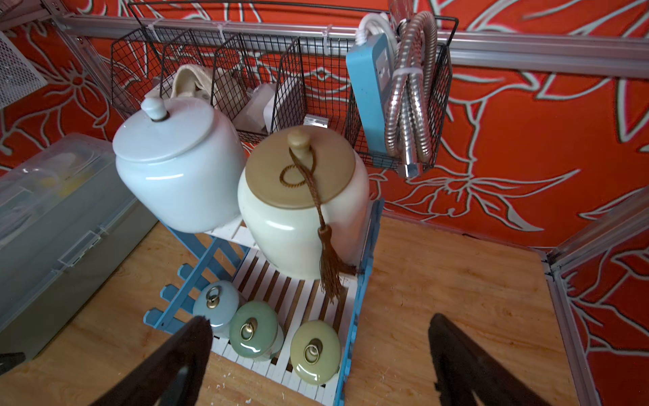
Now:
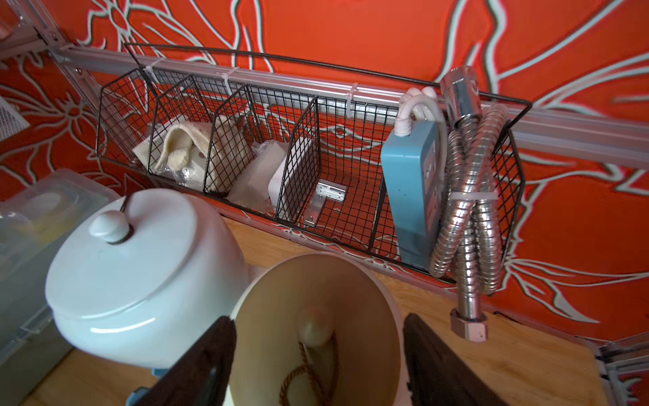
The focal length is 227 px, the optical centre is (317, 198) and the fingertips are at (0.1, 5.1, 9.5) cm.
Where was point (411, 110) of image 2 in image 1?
[366, 24]
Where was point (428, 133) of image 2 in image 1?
[378, 39]
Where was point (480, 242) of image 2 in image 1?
[413, 108]
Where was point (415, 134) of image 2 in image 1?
[369, 42]
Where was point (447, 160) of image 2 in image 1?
[394, 60]
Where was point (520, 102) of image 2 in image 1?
[451, 19]
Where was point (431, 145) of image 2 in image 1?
[382, 52]
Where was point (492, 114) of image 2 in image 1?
[418, 15]
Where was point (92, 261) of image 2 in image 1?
[144, 131]
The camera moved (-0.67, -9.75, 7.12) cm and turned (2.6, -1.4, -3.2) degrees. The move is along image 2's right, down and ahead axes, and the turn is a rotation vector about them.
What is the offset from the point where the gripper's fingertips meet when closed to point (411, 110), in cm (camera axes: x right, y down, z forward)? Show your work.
Same point in image 1: (366, 24)
Lens distortion: small, but non-square pixels can throw off triangulation
Depth ~ 18.6 cm
Right of the camera ~ 7.7 cm
Down from the camera ~ -6.7 cm
From the fingertips = (right, down, depth) - fingertips = (7.7, -6.7, 18.6) - (0.1, 5.1, 9.5) = (7.6, -11.8, 9.1) cm
Between the fingers? no
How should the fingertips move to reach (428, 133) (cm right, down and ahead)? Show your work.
Same point in image 1: (378, 39)
Lens distortion: small, but non-square pixels can throw off triangulation
Depth ~ 18.0 cm
Right of the camera ~ 8.8 cm
Down from the camera ~ -4.8 cm
From the fingertips = (right, down, depth) - fingertips = (8.8, -4.8, 18.0) - (0.1, 5.1, 9.5) = (8.7, -9.9, 8.5) cm
Between the fingers? no
